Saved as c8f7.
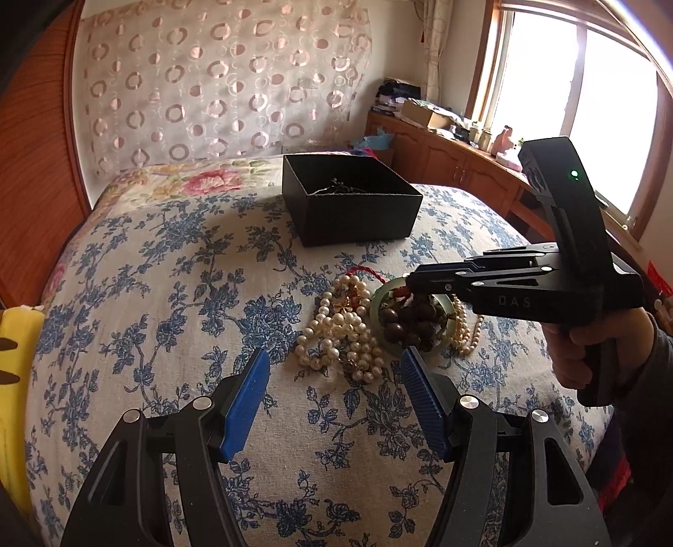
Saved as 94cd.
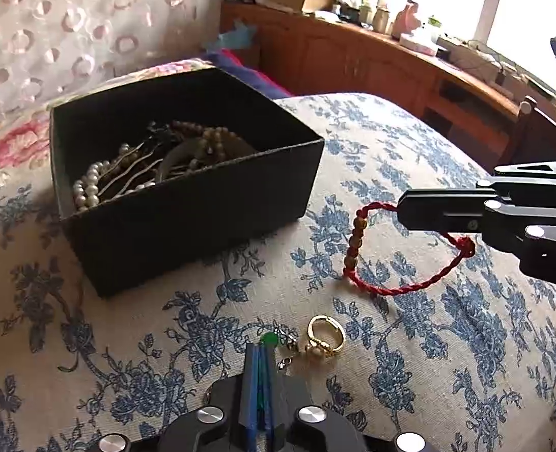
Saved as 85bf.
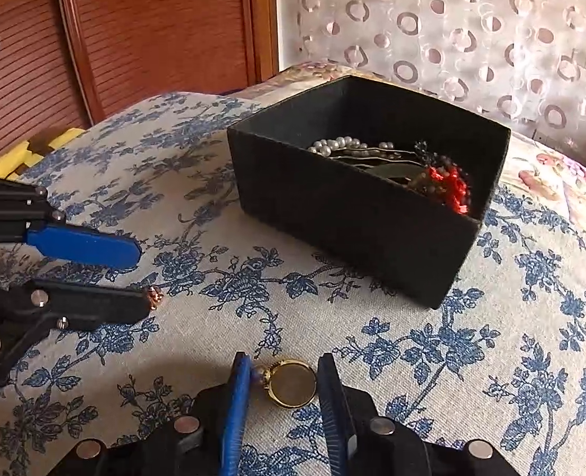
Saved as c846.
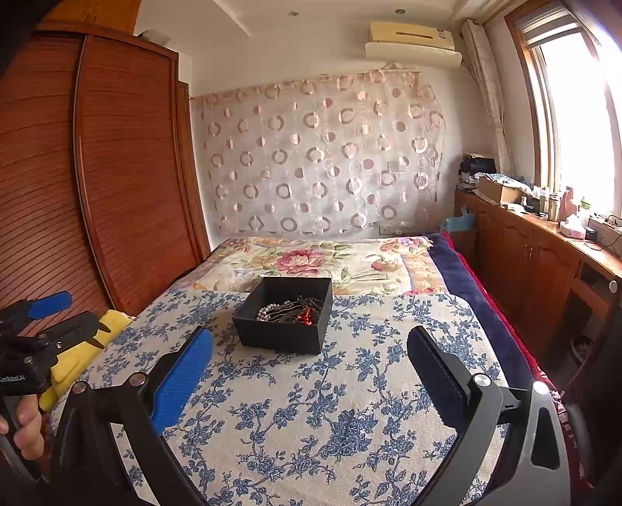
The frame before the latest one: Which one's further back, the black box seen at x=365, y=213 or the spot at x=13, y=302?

The black box seen at x=365, y=213.

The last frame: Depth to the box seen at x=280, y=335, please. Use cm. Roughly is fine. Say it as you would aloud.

Thirty-two centimetres.

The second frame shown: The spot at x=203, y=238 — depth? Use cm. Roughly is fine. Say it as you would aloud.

Fifteen centimetres.

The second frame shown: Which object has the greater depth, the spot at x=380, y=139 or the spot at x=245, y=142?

The spot at x=380, y=139.

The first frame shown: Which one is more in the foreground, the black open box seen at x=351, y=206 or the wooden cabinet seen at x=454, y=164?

The black open box.

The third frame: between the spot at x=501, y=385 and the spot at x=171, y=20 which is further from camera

The spot at x=171, y=20.

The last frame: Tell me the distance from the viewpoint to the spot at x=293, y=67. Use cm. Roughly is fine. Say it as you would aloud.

One hundred seventy-four centimetres.

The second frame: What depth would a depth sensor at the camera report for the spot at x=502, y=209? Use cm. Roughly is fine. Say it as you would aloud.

Eleven centimetres.

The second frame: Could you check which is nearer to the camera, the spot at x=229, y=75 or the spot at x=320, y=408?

The spot at x=320, y=408.

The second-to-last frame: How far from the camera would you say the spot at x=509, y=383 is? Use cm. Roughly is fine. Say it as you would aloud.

Eleven centimetres.

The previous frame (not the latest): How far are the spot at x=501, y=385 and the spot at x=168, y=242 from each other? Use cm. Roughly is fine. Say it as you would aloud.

Nineteen centimetres.

